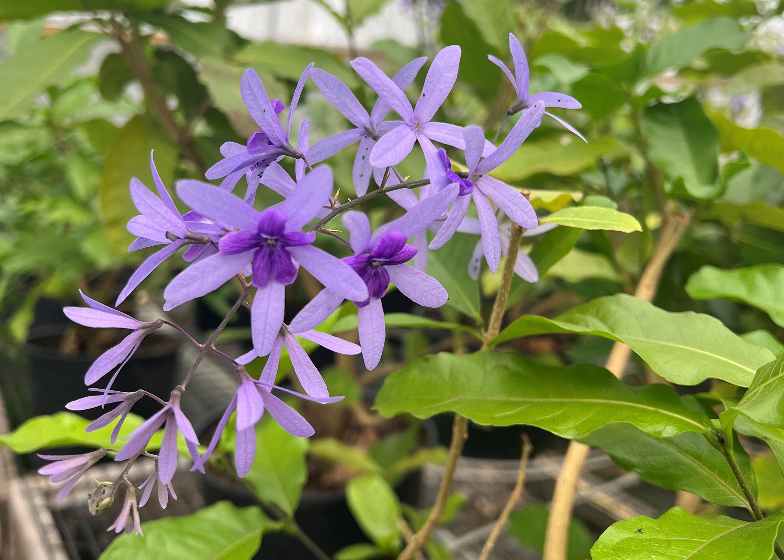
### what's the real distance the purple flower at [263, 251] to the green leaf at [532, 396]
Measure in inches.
4.1 in.

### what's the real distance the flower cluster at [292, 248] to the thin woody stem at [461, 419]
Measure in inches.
4.1 in.

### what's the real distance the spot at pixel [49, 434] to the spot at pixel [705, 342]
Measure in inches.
8.7 in.

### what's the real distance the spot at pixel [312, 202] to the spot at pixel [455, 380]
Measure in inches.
4.1 in.

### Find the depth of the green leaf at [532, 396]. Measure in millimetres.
232 mm.

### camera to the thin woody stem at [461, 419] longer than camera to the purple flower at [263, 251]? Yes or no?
Yes.

